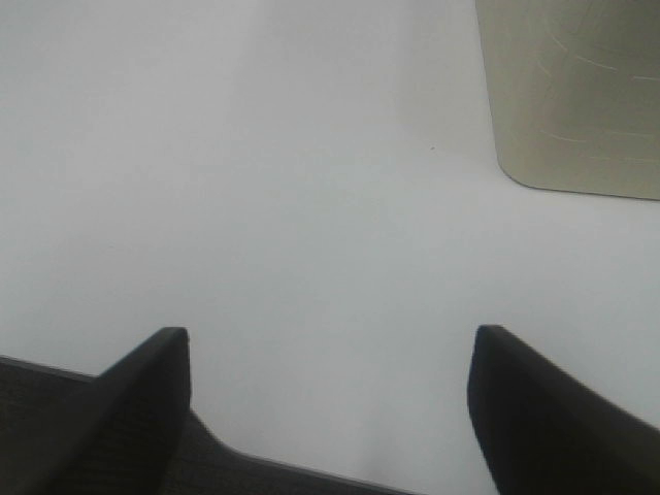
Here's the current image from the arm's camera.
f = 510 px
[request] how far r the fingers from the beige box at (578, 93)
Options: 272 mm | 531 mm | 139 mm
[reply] 272 mm
